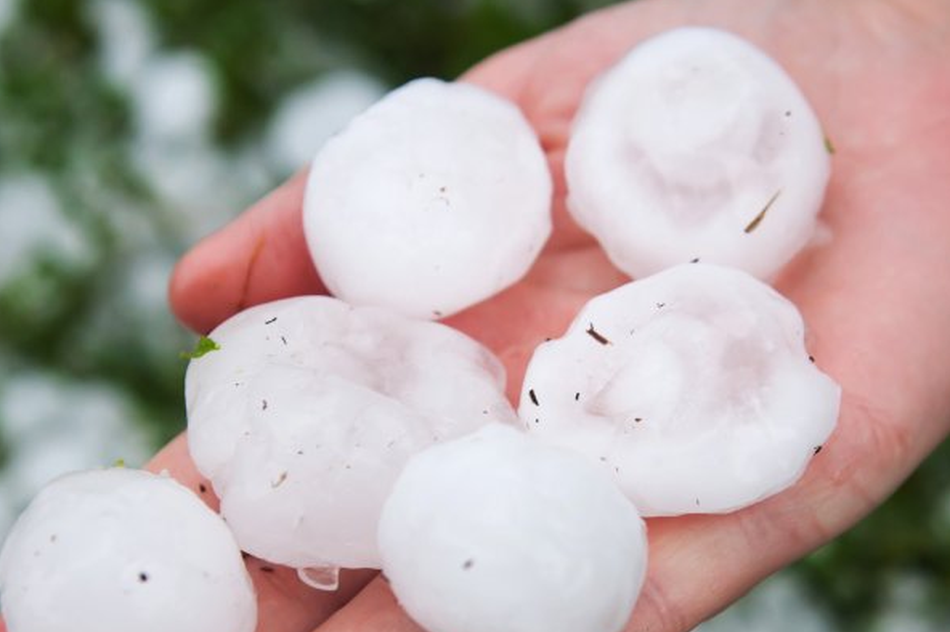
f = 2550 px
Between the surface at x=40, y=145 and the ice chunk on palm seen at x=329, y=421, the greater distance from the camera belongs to the surface at x=40, y=145.
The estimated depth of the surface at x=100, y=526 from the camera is 33.2cm.
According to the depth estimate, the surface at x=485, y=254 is 36.5cm from the camera.
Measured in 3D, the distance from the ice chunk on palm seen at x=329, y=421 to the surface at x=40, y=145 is 17.3cm.
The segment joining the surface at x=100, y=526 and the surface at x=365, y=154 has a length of 7.1cm.
